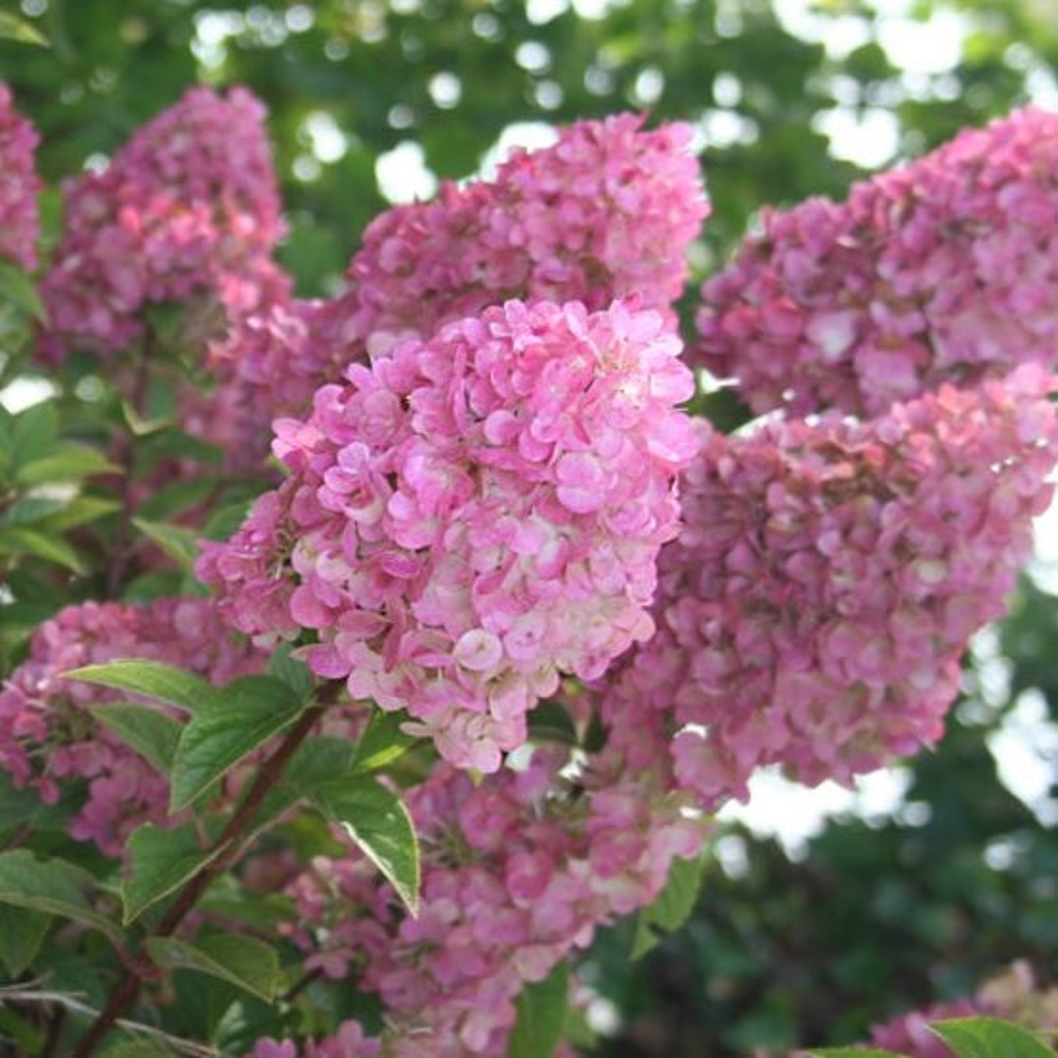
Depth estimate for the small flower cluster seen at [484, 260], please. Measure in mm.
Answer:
1038 millimeters.
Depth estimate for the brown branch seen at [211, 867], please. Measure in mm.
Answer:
960 millimeters.
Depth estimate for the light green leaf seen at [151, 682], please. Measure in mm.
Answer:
909 millimeters.
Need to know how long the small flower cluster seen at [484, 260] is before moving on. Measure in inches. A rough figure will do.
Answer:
7 inches.
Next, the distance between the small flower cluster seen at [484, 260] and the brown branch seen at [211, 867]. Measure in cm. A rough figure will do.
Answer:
23 centimeters.
